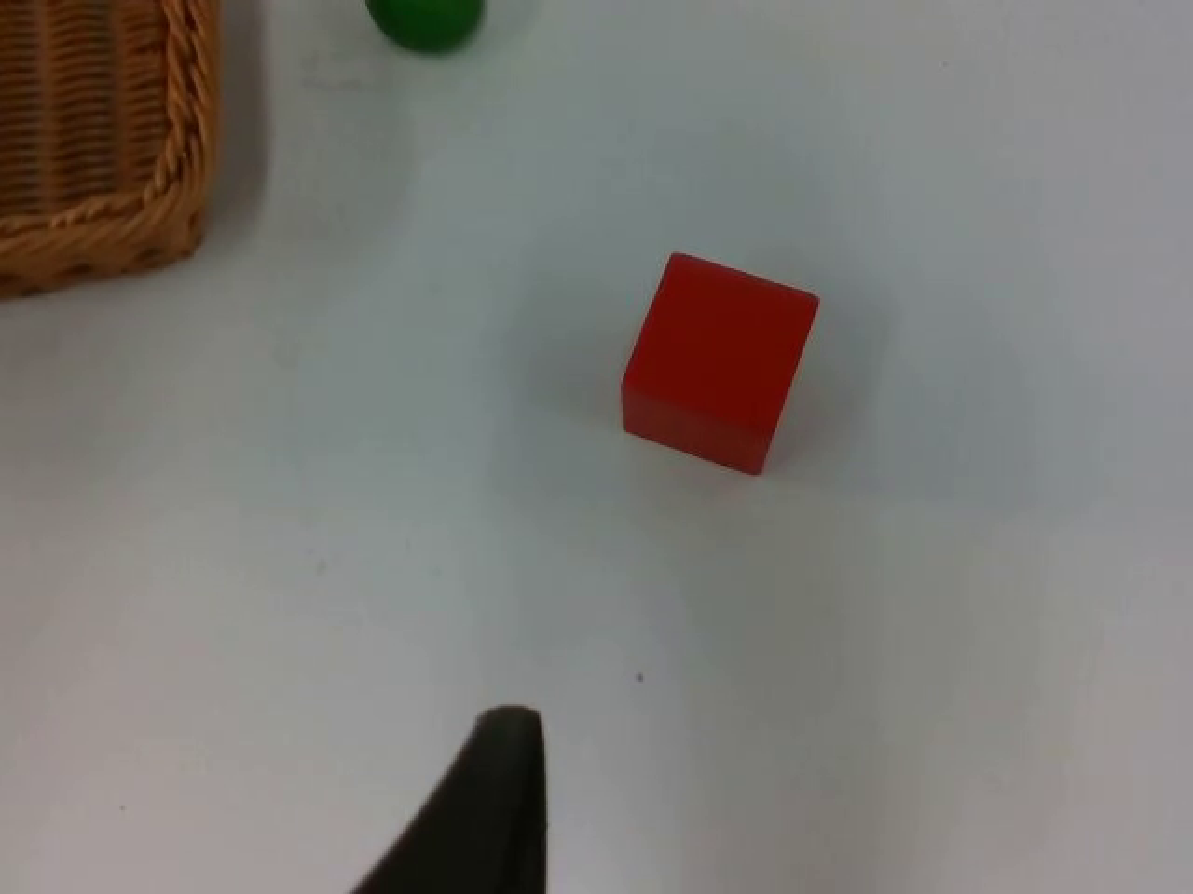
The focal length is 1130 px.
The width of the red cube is 49 millimetres.
